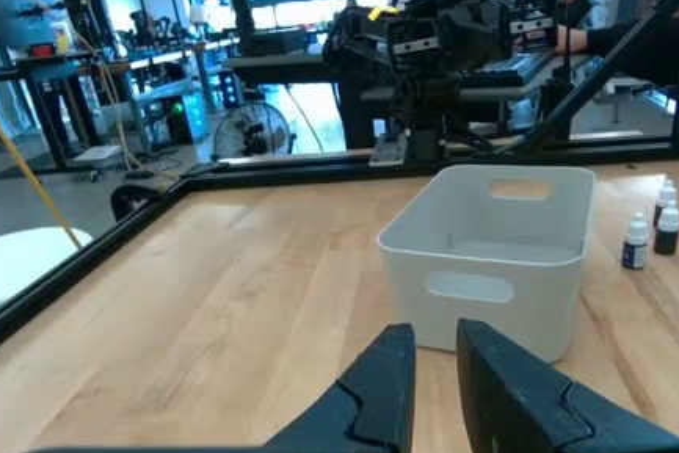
Prompt: Is the tool tip left of the white cap at 670,213?
Response: yes

Prompt: How far from the camera would you say the white cap at 670,213 is?
Response: 18.2in

